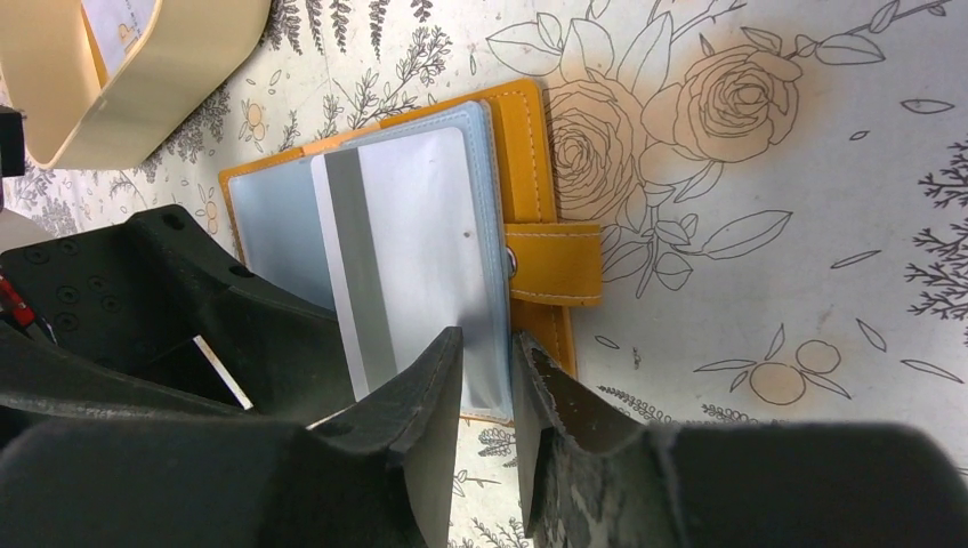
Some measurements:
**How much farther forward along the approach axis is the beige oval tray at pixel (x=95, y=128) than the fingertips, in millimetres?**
109 mm

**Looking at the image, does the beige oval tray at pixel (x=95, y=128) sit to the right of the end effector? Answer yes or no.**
no

